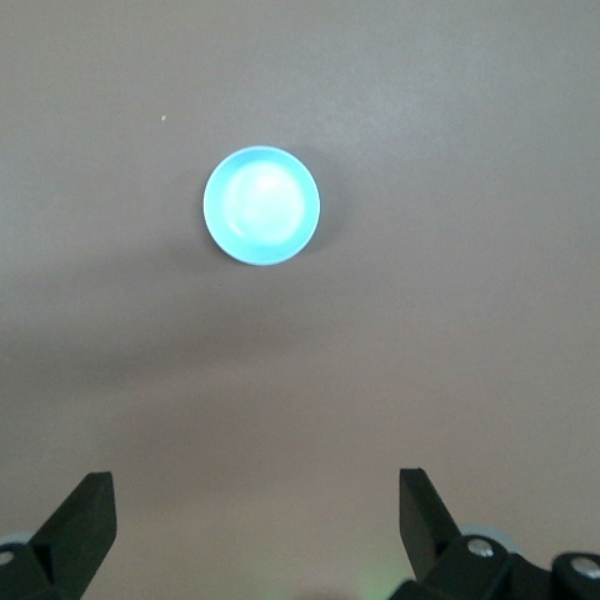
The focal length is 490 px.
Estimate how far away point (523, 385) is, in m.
0.60
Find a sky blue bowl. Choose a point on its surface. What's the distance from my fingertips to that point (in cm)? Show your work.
Where the fingertips would meet: pixel (257, 478), depth ≈ 16.4 cm
Sky blue bowl: pixel (263, 196), depth ≈ 52.9 cm
Forward = object depth - fingertip depth = 52.9 - 16.4 = 36.5 cm
Right of the fingertips ≈ -1.8 cm
Down from the fingertips ≈ -17.5 cm
Straight-line distance = √(forward² + right² + down²) = √(36.5² + (-1.8)² + (-17.5)²) = 40.5 cm
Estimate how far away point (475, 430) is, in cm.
61.3
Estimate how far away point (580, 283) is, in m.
0.56
